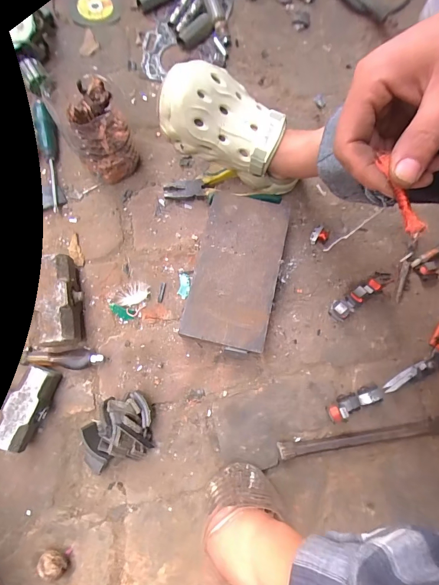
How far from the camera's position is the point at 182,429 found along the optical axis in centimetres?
47.8

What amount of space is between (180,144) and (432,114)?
12.26 inches

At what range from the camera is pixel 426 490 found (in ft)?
1.59

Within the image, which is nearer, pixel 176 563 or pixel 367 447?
pixel 176 563

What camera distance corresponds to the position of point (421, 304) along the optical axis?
0.55m

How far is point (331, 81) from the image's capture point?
23.16 inches

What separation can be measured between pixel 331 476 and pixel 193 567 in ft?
0.74

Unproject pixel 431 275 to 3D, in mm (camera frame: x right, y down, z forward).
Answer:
(347, -29, 547)

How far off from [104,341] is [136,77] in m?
0.44

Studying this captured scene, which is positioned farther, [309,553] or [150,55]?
[150,55]

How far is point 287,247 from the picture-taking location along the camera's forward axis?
1.784 feet

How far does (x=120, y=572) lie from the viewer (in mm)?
440

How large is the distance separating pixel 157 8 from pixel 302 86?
283 millimetres

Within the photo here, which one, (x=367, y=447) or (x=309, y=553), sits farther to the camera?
(x=367, y=447)

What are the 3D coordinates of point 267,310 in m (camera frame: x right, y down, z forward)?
(0.066, 0.025, 0.461)

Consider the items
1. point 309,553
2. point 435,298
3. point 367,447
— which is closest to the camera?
point 309,553

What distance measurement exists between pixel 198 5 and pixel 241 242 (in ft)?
1.38

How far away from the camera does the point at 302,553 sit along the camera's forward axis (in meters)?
0.27

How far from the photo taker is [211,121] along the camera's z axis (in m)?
0.40

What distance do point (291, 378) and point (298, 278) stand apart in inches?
6.21

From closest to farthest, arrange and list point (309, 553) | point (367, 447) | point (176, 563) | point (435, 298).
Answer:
point (309, 553) < point (176, 563) < point (367, 447) < point (435, 298)

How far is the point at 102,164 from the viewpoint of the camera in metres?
0.48

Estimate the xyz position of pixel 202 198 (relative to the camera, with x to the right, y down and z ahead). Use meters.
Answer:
(-0.027, -0.151, 0.535)
